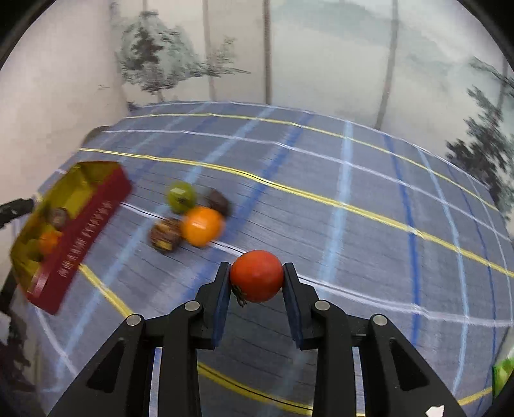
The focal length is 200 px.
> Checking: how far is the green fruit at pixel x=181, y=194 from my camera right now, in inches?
Approx. 8.1 in
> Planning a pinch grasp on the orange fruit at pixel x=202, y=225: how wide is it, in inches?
Approx. 1.5 in
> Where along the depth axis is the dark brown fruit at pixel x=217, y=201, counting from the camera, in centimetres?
Approx. 19.7 cm
